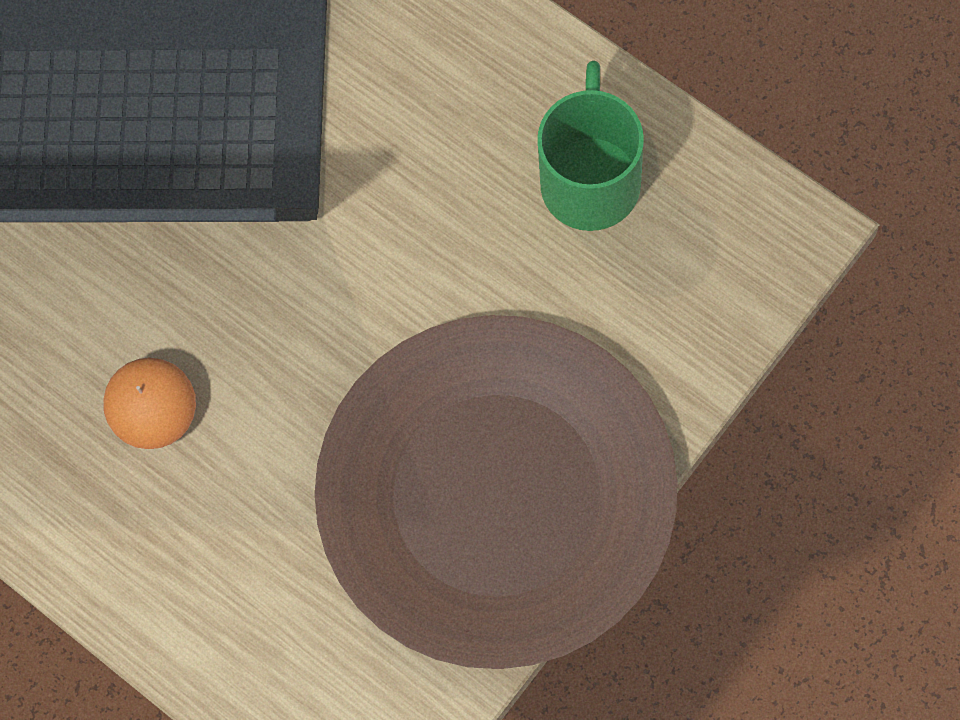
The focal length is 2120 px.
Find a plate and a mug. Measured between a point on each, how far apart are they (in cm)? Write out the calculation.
Plate: pixel (496, 492), depth ≈ 147.9 cm
Mug: pixel (590, 154), depth ≈ 154.9 cm
Gap in the image plane ≈ 25.2 cm
Depth gap = 154.9 − 147.9 = 7.0 cm
Distance = √(gap in the image plane² + depth gap²) = √(25.2² + 7.0²) = 26.2 cm
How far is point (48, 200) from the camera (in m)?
1.552
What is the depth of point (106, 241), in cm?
155.3
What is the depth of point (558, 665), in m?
2.140
